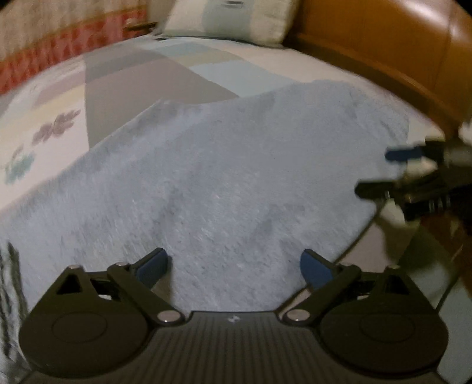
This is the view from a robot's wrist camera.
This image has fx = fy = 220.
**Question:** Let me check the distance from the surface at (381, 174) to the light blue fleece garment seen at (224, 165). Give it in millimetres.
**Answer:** 186 millimetres

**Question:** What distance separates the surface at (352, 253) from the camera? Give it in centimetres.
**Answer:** 16.5 centimetres

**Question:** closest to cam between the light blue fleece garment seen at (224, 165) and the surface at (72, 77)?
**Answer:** the light blue fleece garment seen at (224, 165)

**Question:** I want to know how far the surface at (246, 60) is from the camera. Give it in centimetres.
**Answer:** 49.4 centimetres

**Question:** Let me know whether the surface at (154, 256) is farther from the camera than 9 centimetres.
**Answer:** yes

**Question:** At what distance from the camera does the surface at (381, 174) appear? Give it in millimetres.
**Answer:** 221 millimetres

